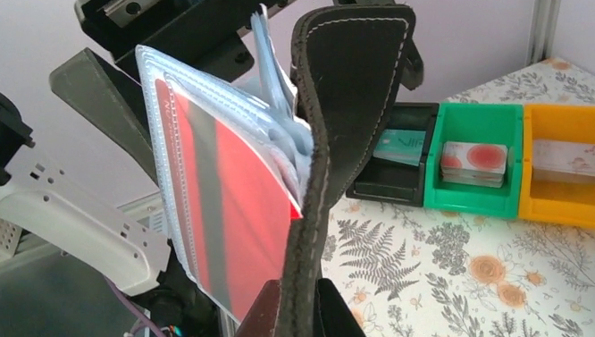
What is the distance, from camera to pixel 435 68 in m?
0.759

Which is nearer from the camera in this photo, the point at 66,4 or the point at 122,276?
the point at 122,276

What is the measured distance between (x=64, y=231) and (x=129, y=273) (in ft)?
0.270

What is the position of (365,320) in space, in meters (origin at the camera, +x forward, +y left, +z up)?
(0.497, -0.088, -0.196)

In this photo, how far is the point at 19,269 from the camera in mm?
736

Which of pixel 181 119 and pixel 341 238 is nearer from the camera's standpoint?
pixel 181 119

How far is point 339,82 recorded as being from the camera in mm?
112

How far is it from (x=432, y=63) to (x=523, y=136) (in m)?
0.274

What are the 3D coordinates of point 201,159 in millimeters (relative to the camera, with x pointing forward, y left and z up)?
(99, 25, 2)

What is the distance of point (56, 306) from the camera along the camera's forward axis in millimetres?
646

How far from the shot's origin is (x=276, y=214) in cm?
9.0

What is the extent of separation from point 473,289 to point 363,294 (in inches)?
5.49

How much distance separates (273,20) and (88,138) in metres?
0.386

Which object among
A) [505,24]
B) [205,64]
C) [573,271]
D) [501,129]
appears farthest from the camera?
[505,24]

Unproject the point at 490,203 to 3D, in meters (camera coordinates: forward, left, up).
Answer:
(0.522, -0.262, -0.047)

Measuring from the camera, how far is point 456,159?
588 mm

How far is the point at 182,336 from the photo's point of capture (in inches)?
20.32

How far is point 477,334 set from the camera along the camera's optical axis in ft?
1.474

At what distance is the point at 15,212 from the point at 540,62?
91.9 centimetres

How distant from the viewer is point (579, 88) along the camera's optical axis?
67.9cm

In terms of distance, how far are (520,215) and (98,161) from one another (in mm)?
700

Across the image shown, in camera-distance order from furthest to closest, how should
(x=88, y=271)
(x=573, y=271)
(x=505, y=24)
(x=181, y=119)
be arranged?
(x=505, y=24) → (x=88, y=271) → (x=573, y=271) → (x=181, y=119)
